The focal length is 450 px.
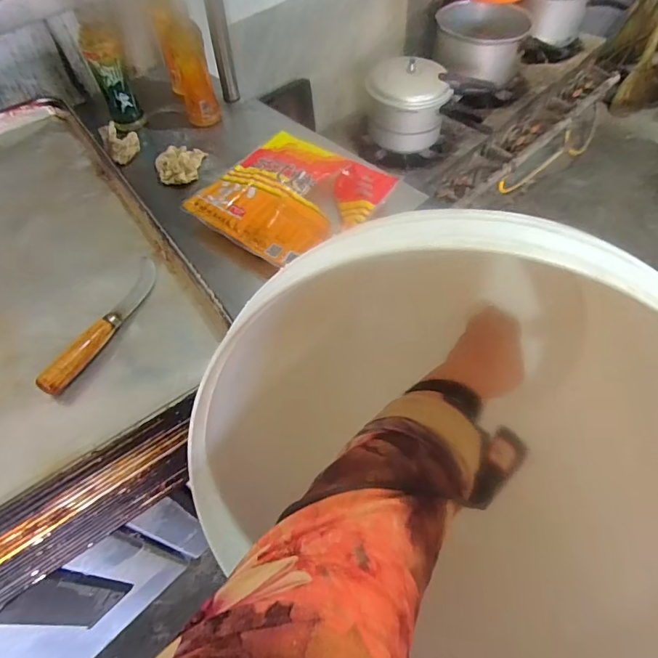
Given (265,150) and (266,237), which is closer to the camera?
(266,237)

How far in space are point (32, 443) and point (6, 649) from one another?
50.7cm

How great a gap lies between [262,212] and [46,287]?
0.35 meters

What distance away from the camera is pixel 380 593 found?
20.9 cm

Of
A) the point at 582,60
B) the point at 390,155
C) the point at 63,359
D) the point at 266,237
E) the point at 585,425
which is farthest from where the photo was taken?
the point at 582,60

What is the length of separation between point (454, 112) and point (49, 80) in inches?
45.99

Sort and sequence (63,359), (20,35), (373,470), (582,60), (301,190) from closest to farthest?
(373,470)
(63,359)
(301,190)
(20,35)
(582,60)

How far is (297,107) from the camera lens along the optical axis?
1478 mm

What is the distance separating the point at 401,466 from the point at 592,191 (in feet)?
7.35

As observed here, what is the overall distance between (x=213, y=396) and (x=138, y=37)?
3.803 ft

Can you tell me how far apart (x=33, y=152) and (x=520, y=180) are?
6.159ft

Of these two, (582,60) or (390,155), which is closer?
(390,155)

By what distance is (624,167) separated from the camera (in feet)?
6.73

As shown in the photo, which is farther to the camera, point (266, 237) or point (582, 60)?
point (582, 60)

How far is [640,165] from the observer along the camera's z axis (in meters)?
2.06

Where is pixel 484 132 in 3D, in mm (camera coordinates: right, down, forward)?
(555, -704, 1597)

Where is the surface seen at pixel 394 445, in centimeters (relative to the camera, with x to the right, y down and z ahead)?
(4.2, 7.6, 29.0)

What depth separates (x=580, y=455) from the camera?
0.53 metres

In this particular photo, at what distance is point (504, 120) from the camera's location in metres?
1.67

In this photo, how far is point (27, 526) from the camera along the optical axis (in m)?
0.38

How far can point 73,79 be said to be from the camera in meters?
1.04

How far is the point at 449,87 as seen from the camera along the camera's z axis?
1440 millimetres

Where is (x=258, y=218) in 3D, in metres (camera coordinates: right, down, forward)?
(-0.117, -0.185, 0.746)
